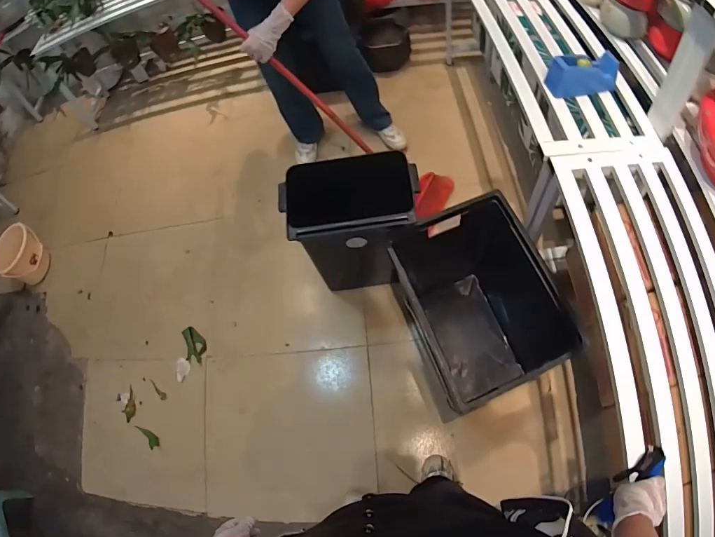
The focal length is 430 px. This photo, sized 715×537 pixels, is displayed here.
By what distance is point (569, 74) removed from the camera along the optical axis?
0.846m

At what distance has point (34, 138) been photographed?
7.023ft

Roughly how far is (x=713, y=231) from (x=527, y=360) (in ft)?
2.376

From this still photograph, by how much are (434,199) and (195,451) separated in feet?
4.055

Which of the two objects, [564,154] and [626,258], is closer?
[626,258]

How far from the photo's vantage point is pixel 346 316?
1.478 meters

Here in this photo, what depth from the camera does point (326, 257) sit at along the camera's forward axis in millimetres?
1247

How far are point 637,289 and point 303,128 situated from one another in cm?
134.8

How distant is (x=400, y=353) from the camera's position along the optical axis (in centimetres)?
141.4

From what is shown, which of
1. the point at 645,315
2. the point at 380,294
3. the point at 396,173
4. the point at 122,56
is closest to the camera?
the point at 645,315

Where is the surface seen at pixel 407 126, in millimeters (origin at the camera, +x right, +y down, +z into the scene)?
(214, -599, 1746)

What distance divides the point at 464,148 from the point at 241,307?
1078mm

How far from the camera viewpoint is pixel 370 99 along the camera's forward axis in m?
1.621

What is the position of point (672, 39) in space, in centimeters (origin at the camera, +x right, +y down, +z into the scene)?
(86.2, -59.5, 79.5)

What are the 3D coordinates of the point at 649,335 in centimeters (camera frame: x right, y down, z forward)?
(54.2, 13.2, 65.7)

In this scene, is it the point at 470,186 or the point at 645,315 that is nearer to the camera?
the point at 645,315

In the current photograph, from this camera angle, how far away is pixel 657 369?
2.068 feet

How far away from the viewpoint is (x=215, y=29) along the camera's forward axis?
176.7cm

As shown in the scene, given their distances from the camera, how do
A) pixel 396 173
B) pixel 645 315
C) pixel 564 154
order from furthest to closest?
1. pixel 396 173
2. pixel 564 154
3. pixel 645 315

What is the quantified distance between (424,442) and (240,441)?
603 mm

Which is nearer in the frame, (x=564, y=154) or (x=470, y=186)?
(x=564, y=154)

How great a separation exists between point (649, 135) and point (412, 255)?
0.780m

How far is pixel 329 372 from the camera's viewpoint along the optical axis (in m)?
1.401
